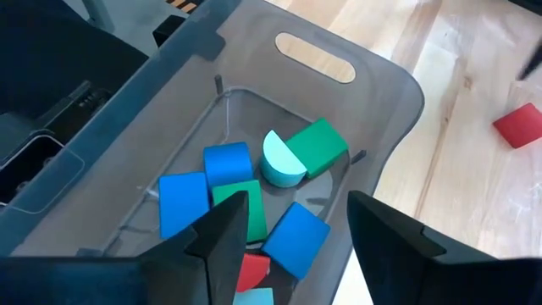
Input: What depth does the camera see the green block at (317, 145) at?
[A] 11.3 cm
[B] 6.6 cm
[C] 19.3 cm
Output: [C] 19.3 cm
Input: What's the depth of the blue block at (296, 238) in this frame?
[A] 11.0 cm
[B] 7.3 cm
[C] 4.8 cm
[D] 16.5 cm
Output: [D] 16.5 cm
Input: How distant is the red block at (518, 126) from the blue block at (296, 238)?
[A] 22.6 cm
[B] 11.4 cm
Output: [A] 22.6 cm
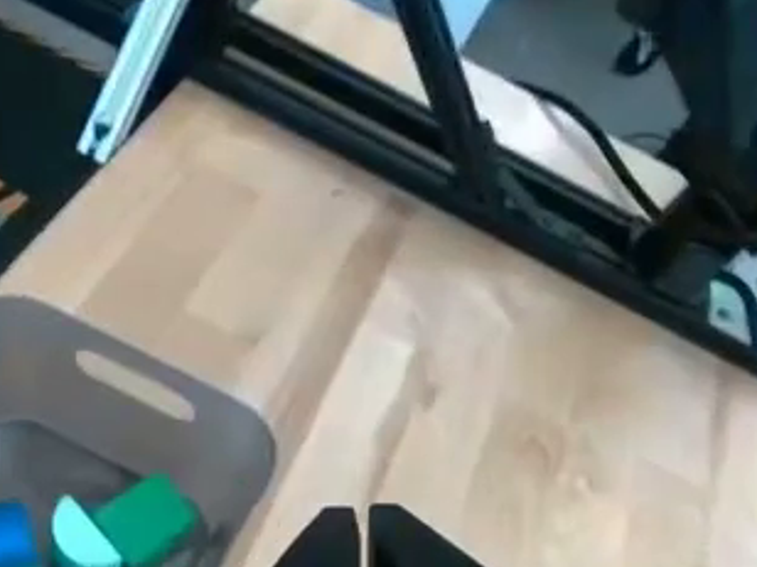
Input: What depth does the camera see the green block at (143, 519) at?
[A] 34.6 cm
[B] 17.6 cm
Output: [A] 34.6 cm
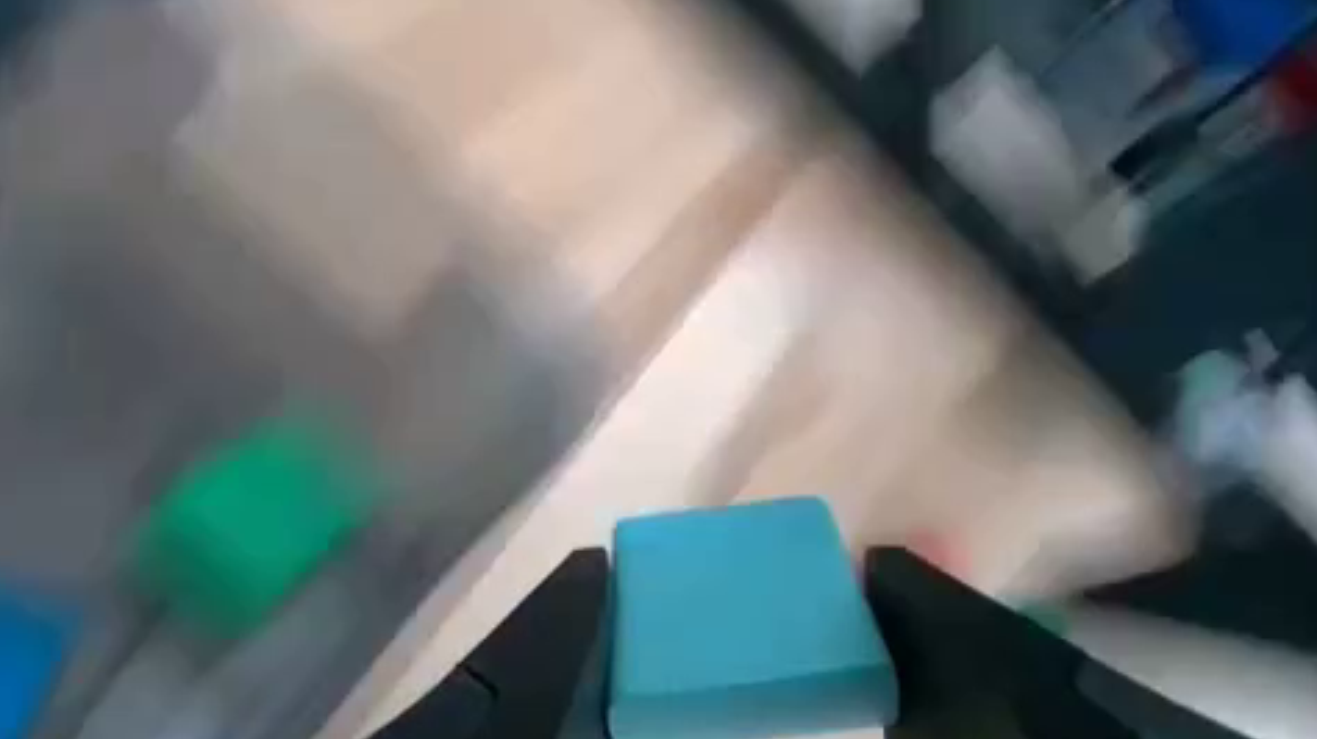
Input: What depth does the camera see the blue block at (754, 662) at?
[A] 12.1 cm
[B] 8.5 cm
Output: [B] 8.5 cm
